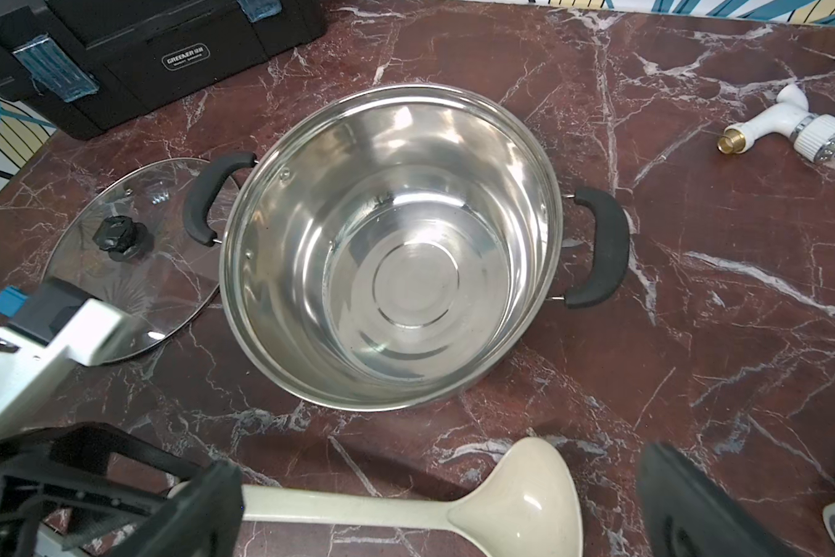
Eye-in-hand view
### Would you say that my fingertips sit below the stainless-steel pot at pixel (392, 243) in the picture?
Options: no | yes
yes

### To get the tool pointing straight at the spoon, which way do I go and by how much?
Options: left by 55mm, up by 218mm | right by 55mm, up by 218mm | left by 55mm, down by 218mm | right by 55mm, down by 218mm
right by 55mm, down by 218mm

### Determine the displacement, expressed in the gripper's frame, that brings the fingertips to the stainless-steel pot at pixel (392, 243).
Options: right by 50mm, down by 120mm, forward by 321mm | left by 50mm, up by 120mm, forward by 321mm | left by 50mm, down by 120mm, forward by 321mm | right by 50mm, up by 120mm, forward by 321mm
left by 50mm, down by 120mm, forward by 321mm

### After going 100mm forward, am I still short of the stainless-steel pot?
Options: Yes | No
Yes

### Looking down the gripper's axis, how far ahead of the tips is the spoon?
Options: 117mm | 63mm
117mm

